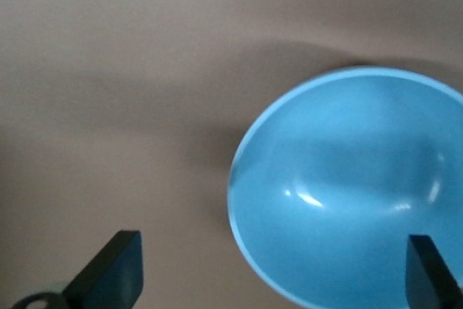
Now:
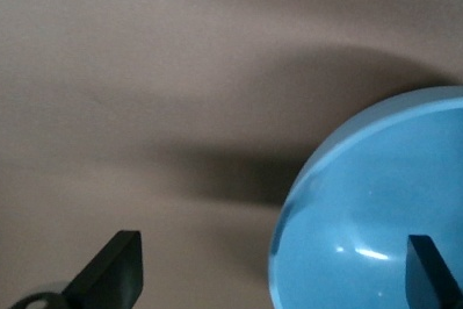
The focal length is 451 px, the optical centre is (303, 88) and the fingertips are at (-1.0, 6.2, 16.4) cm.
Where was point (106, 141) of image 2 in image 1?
[110, 119]
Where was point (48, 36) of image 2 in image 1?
[67, 38]
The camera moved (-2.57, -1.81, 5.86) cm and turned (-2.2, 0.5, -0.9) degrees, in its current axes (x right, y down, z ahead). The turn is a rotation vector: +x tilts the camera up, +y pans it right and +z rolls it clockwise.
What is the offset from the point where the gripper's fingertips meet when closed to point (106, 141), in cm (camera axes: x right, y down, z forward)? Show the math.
In image 1: (110, 119)
Lens distortion: small
With the camera's turn undone = (110, 119) rotated by (2.2, -0.5, 0.9) degrees = (105, 99)
Disparity in y = 99 - 141 = -42 px
Pixels from centre = 99 - 88 = 11 px
Depth = (focal length * move down - pixels from centre * move ahead) / disparity = (451 * (-1.81) - 11 * 5.86) / (-42) = (-816.31 - 64.46) / (-42) = -880.77 / (-42) = 21.0 cm
Right of the camera = (x - centre x) * depth / focal length = (106 - 303) * 21.0 / 451 = -9.2 cm
Down from the camera = (y - centre y) * depth / focal length = (141 - 88) * 21.0 / 451 = 2.5 cm
From the fingertips = (right, down, depth) - fingertips = (-9.2, 2.5, 21.0) - (-1.0, 6.2, 16.4) = (-8.2, -3.7, 4.6) cm
Between the fingers? no
